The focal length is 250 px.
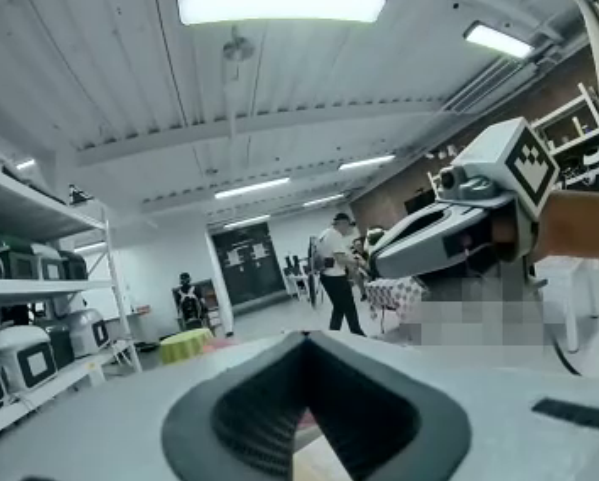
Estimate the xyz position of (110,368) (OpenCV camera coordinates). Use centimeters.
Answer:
(-333.7, 237.8, 381.4)

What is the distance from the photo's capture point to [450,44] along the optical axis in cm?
212.4

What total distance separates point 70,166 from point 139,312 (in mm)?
3711

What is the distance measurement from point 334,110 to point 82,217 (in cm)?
287.6

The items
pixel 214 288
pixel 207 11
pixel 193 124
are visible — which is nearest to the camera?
pixel 207 11

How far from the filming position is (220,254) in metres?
5.309

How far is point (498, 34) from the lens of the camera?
1.518 metres

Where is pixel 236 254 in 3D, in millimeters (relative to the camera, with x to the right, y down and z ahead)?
(-1341, 318, 5351)

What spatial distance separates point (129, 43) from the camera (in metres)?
1.274

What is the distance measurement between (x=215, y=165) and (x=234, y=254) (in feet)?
7.173

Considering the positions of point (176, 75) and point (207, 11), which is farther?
point (176, 75)

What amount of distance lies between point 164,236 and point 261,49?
14.493 ft

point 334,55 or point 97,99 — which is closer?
point 97,99

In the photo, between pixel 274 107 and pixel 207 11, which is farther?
pixel 274 107

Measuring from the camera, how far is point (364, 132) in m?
4.077

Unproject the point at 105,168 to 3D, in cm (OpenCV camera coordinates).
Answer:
(-247.1, -85.3, 270.9)

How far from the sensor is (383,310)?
121.51 inches

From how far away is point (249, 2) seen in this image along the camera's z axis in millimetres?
988

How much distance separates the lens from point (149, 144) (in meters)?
2.371

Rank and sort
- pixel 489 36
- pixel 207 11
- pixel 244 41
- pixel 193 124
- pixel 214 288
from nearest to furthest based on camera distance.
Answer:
pixel 207 11
pixel 244 41
pixel 489 36
pixel 193 124
pixel 214 288

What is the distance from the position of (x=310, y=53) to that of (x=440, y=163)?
3638mm

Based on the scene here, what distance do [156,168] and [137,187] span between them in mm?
655

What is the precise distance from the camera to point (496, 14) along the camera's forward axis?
1.640 m
